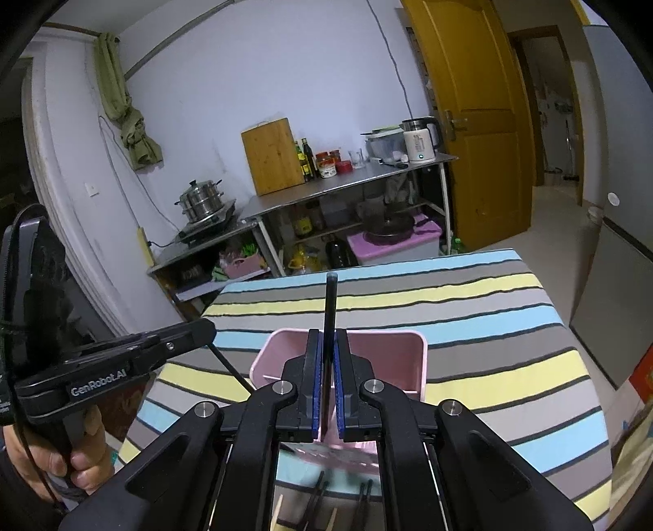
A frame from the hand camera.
For this image, determine the depth of the surface at (212, 316). (Unit: m) Number only. 0.55
i need the depth for the surface at (522, 249)
(Unit: m) Number only. 1.40
Length of the straight line joining the surface at (212, 316) and the surface at (359, 228) (m)? Number only. 1.19
How far away does the surface at (452, 171) sit from the point where this was shot (m)? Number only. 1.25
What's the range from the camera to the surface at (267, 141) (m)? Number only. 1.35
Could you work out the distance between the surface at (209, 108) and the surface at (267, 141) (m)? Number only. 0.48
